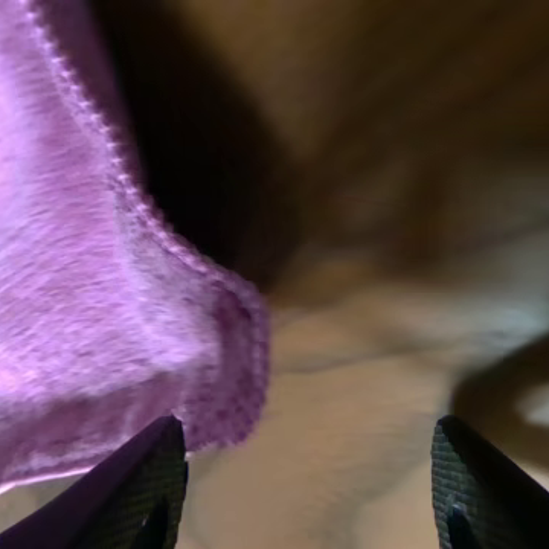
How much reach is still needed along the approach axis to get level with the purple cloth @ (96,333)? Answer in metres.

0.054

